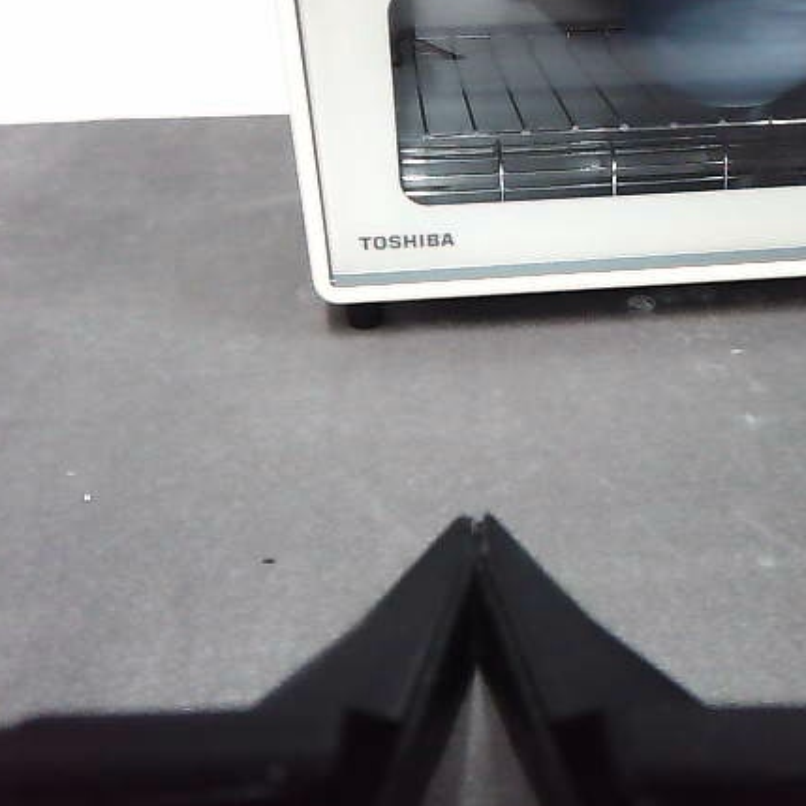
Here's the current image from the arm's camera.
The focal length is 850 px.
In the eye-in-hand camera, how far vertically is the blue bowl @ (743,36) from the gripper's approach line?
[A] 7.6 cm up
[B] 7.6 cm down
[A]

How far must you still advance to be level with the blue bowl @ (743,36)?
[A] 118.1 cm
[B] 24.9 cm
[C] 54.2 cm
[B]

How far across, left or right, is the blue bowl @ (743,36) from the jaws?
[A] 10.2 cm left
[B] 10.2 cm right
[B]

